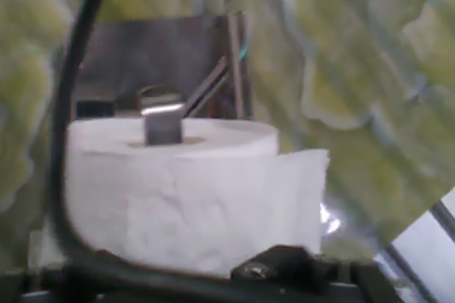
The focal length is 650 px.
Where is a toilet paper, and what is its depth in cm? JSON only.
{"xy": [187, 205], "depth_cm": 25.4}
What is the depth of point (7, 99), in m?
0.36
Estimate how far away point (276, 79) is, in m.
0.38
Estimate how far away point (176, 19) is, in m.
0.37
